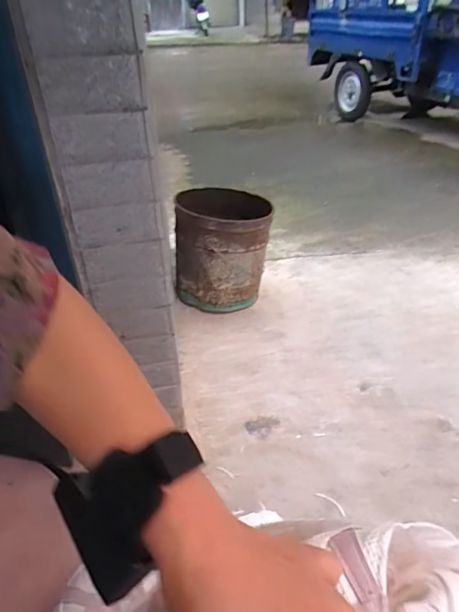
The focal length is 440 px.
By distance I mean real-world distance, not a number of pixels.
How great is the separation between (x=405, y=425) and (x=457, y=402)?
0.186 m

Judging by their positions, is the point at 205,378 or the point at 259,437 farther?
the point at 205,378

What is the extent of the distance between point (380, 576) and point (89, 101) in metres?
0.565

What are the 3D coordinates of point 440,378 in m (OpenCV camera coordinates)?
(0.569, 0.196, 1.200)

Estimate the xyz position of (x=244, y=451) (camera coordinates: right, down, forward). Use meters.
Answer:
(0.034, 0.318, 0.974)

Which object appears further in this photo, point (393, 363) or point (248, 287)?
point (248, 287)

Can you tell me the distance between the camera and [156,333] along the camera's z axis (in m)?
0.814

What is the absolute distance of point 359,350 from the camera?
1.275 meters

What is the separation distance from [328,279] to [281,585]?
145.1cm

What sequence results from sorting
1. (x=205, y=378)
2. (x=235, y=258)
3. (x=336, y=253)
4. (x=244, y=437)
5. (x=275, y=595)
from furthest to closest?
(x=336, y=253), (x=235, y=258), (x=205, y=378), (x=244, y=437), (x=275, y=595)

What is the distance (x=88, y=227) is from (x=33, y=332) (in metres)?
0.467

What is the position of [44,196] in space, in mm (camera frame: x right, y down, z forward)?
(-262, -155, 629)

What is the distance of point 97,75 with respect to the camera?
1.762 feet

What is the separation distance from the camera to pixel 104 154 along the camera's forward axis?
60.4 centimetres

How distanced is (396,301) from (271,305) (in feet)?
1.486

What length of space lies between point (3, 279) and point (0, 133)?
42.5 cm

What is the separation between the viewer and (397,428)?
1.045 meters

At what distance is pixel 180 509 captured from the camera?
207 mm

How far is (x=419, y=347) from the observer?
1.315 meters

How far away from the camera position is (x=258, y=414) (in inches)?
41.95

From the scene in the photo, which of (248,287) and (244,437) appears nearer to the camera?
(244,437)

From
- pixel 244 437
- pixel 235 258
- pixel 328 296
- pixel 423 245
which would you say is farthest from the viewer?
pixel 423 245

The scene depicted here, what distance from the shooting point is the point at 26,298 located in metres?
0.223
